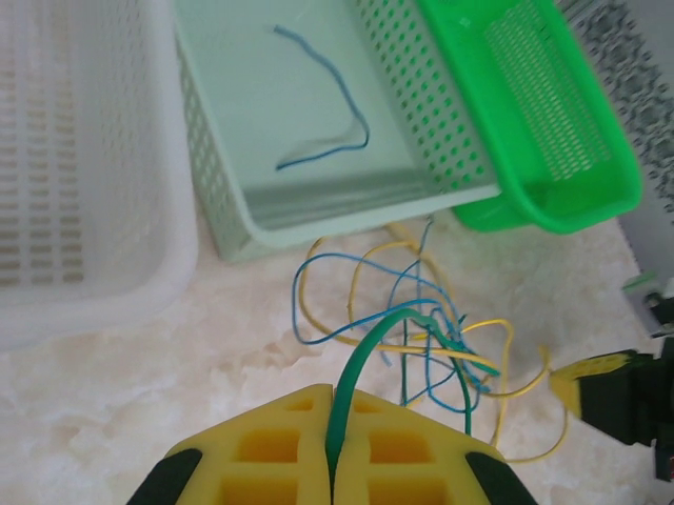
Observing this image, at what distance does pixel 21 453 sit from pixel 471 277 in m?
0.39

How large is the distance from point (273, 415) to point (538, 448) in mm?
418

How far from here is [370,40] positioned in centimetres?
45.3

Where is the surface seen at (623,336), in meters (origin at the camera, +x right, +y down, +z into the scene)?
(0.387, 0.106, 0.539)

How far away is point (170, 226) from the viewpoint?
0.19 meters

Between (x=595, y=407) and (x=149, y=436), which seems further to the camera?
(x=595, y=407)

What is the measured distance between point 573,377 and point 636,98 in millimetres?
573

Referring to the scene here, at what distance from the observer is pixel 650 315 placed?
0.29m

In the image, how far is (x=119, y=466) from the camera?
23.7cm

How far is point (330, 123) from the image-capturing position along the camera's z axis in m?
0.40

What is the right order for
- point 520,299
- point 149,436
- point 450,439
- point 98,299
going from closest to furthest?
1. point 450,439
2. point 98,299
3. point 149,436
4. point 520,299

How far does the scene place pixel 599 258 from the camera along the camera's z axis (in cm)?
57.4

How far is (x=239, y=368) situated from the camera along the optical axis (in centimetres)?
28.8

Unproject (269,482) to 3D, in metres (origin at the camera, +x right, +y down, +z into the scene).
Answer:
(-0.009, 0.033, 0.059)

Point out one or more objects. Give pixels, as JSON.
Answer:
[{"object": "green cable", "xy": [353, 368]}]

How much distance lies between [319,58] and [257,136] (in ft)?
0.43

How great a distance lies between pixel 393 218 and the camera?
11.46 inches

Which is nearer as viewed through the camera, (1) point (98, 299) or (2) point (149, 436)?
(1) point (98, 299)
